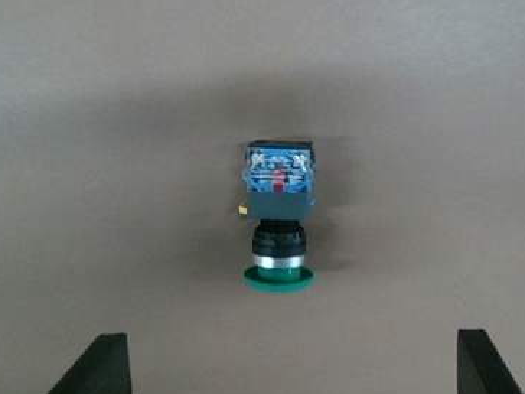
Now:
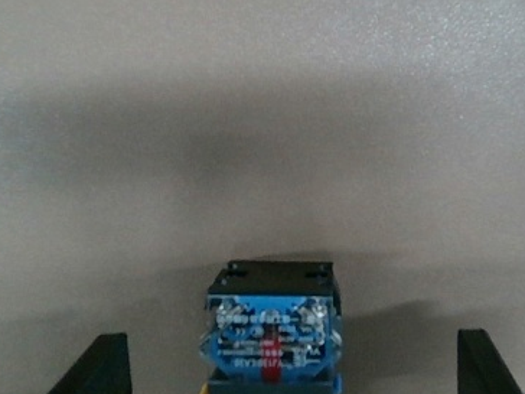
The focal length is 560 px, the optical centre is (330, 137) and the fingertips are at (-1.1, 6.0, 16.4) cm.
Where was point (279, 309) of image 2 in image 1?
[282, 155]
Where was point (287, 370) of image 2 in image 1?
[286, 186]
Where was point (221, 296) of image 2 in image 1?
[254, 148]
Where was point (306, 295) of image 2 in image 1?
[296, 148]
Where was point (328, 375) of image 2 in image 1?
[306, 190]
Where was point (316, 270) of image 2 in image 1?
[303, 142]
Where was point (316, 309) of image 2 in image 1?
[302, 157]
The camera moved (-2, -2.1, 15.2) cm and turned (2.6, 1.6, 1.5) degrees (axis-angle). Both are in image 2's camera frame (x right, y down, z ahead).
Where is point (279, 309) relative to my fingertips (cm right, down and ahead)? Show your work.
In image 1: (282, 155)
Lens distortion: small
With the camera's turn undone = (282, 155) rotated by (-2.6, -1.6, -1.5) degrees = (267, 182)
Shift in y = 182 - 309 = -127 px
Pixels from centre = 182 - 137 = 45 px
Depth = (focal length * move down - pixels from centre * move ahead) / shift = (560 * (-2.1) - 45 * 15.2) / (-127) = (-1176 - 684) / (-127) = -1860 / (-127) = 14.6 cm
Right of the camera = (x - centre x) * depth / focal length = (279 - 330) * 14.6 / 560 = -1.3 cm
Down from the camera = (y - centre y) * depth / focal length = (309 - 137) * 14.6 / 560 = 4.5 cm
From the fingertips = (right, down, depth) - fingertips = (-1.3, 4.5, 14.6) - (-1.1, 6.0, 16.4) = (-0.2, -1.5, -1.8) cm
Would closing now pinch that exact spot? maybe
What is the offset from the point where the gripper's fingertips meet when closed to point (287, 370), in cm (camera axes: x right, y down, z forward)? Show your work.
In image 1: (286, 186)
Lens distortion: small
With the camera's turn undone = (286, 186) rotated by (-2.6, -1.6, -1.5) degrees = (272, 213)
Shift in y = 213 - 370 = -157 px
Pixels from centre = 213 - 137 = 76 px
Depth = (focal length * move down - pixels from centre * move ahead) / shift = (560 * (-2.1) - 76 * 15.2) / (-157) = (-1176 - 1155.2) / (-157) = -2331.2 / (-157) = 14.8 cm
Right of the camera = (x - centre x) * depth / focal length = (287 - 330) * 14.8 / 560 = -1.1 cm
Down from the camera = (y - centre y) * depth / focal length = (370 - 137) * 14.8 / 560 = 6.2 cm
From the fingertips = (right, down, depth) - fingertips = (-1.1, 6.2, 14.8) - (-1.1, 6.0, 16.4) = (0.0, 0.2, -1.6) cm
Would closing now pinch that exact spot? yes
